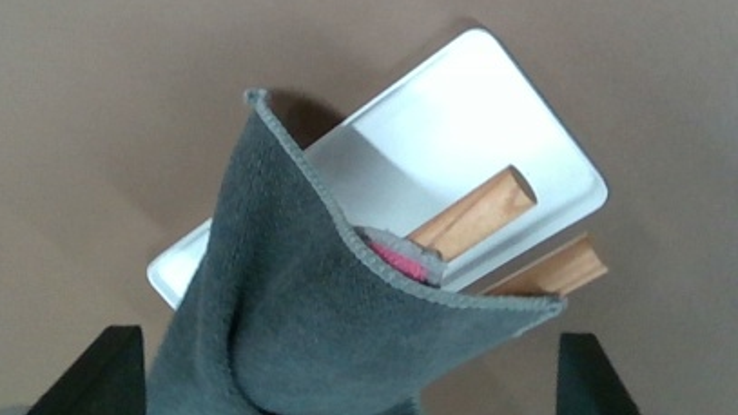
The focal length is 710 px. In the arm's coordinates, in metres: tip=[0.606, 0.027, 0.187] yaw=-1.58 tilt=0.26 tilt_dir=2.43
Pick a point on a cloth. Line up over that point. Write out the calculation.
Cloth: pixel (301, 350)
Where the gripper would land: (400, 240)
Offset right in the picture ≈ -0.033 m
Offset up in the picture ≈ -0.039 m
Picture right, in the arm's axes = (cos(yaw), sin(yaw)) = (cos(-1.58), sin(-1.58)) = (-0.009, -1.000)
Picture up, in the arm's axes = (-sin(yaw), cos(yaw)) = (1.000, -0.009)
Move = offset right × picture right + offset up × picture up = -0.033 × (-0.009, -1.000) + (-0.039) × (1.000, -0.009) = (-0.039, 0.033) m
New position = tip + move = (0.606, 0.027) + (-0.039, 0.033) = (0.567, 0.060) m
Distance to move = √((-0.039)² + 0.033²) = 0.051 m
Lined up before the move (within 0.02 m)? 0.051 ≥ 0.02, so no
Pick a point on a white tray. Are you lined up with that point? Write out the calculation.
White tray: pixel (466, 116)
Where the gripper would land: (400, 240)
Offset right in the picture ≈ 0.012 m
Offset up in the picture ≈ 0.003 m
Picture right, in the arm's axes = (cos(yaw), sin(yaw)) = (cos(-1.58), sin(-1.58)) = (-0.009, -1.000)
Picture up, in the arm's axes = (-sin(yaw), cos(yaw)) = (1.000, -0.009)
Move = offset right × picture right + offset up × picture up = 0.012 × (-0.009, -1.000) + 0.003 × (1.000, -0.009) = (0.003, -0.012) m
New position = tip + move = (0.606, 0.027) + (0.003, -0.012) = (0.609, 0.015) m
Distance to move = √(0.003² + (-0.012)²) = 0.012 m
Lined up (within 0.02 m)? 0.012 < 0.02, so yes
